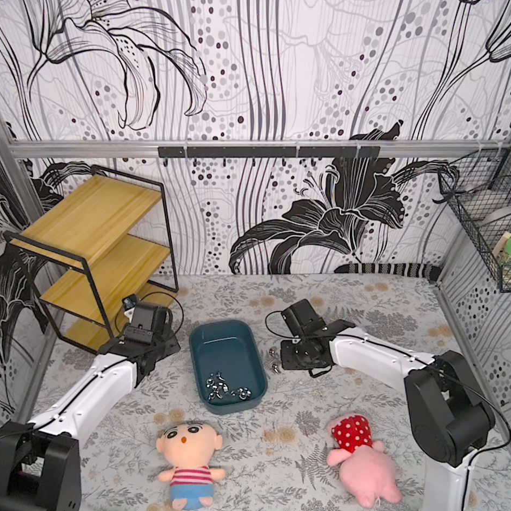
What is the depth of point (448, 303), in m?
1.229
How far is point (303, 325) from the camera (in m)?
0.783
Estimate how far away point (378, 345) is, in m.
0.620
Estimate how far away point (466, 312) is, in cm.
115.8
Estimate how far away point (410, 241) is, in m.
1.185
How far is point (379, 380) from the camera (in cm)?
61.5
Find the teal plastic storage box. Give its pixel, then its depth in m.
(230, 351), 1.047 m
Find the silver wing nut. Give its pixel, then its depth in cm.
(271, 351), 104.5 cm
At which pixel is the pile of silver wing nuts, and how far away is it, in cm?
(217, 388), 97.9 cm
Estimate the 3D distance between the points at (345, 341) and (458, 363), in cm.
17.7
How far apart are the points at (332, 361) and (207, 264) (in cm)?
64.4
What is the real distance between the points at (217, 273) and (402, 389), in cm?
79.7
